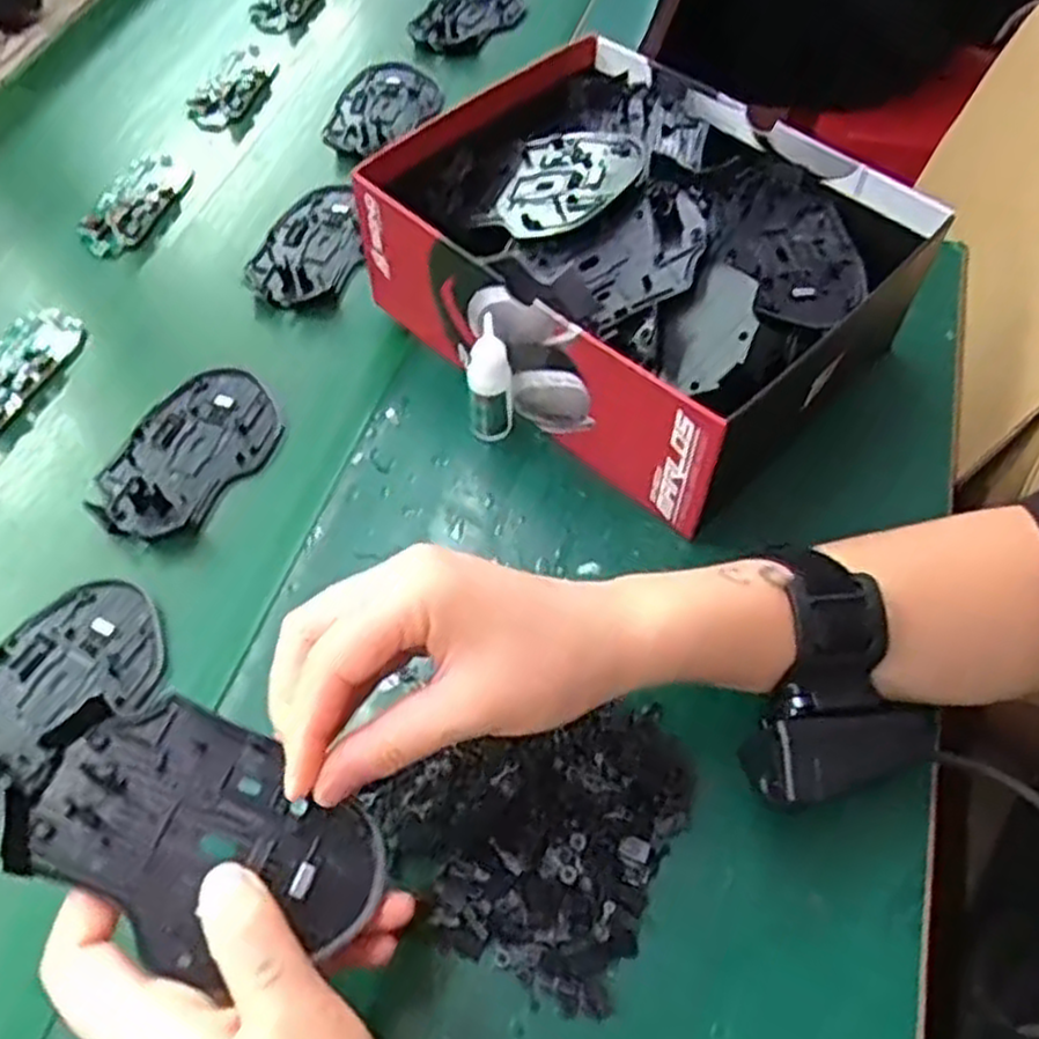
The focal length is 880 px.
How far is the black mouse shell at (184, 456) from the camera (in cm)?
46.5
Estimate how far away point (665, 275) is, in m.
0.416
